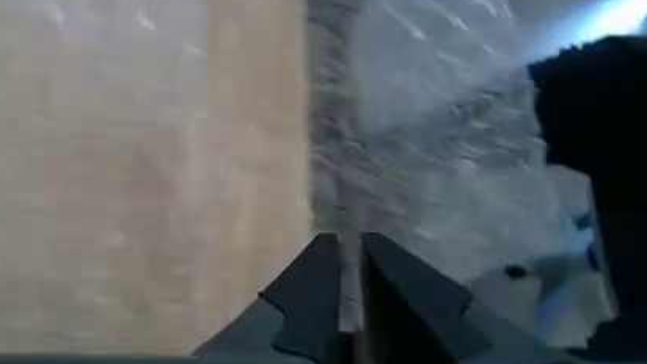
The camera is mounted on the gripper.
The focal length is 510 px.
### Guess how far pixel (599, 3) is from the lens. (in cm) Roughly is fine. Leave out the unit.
183

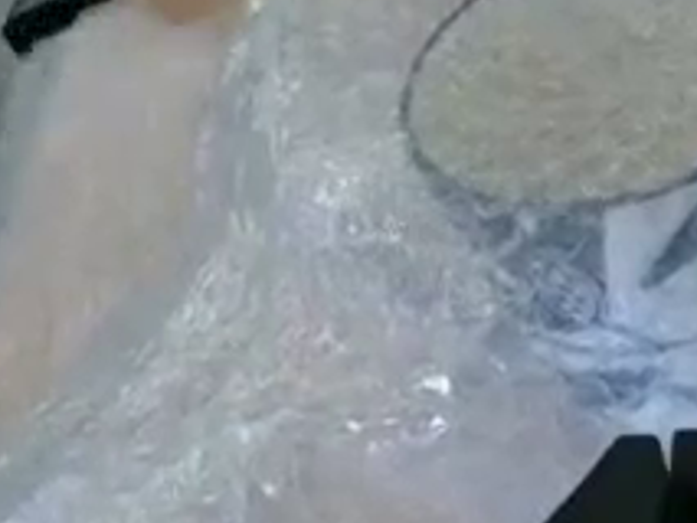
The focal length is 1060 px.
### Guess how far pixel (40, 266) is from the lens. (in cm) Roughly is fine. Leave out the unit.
43

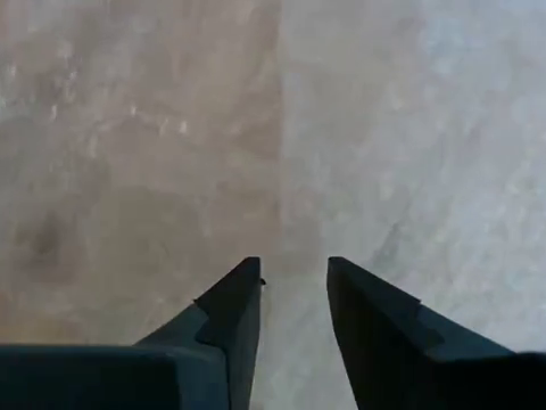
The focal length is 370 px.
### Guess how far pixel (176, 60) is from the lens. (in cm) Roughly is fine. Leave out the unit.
12

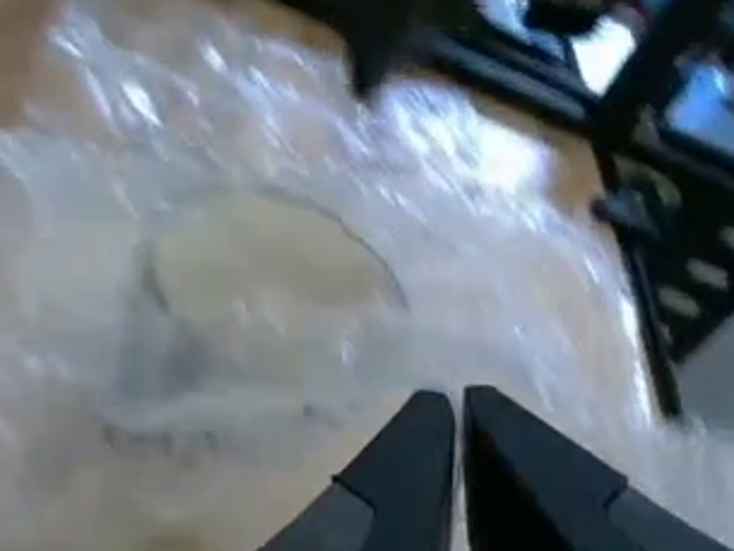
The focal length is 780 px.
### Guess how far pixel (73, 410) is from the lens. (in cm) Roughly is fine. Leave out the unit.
30

